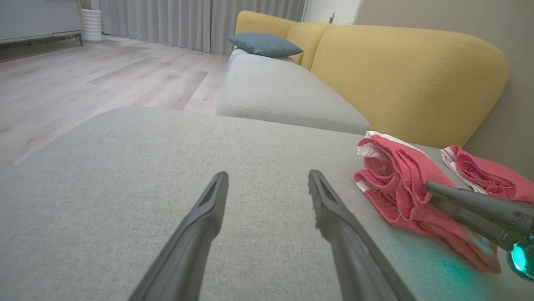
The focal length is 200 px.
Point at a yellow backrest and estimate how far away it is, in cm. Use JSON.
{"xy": [419, 77], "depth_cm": 61.7}
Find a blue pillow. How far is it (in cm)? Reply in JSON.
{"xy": [262, 44], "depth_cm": 155.4}
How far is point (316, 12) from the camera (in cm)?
249.4
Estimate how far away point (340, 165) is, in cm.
34.4
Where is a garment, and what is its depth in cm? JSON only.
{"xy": [492, 179], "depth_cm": 34.9}
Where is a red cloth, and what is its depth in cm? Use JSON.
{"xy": [399, 170], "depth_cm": 24.1}
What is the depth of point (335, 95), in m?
0.91
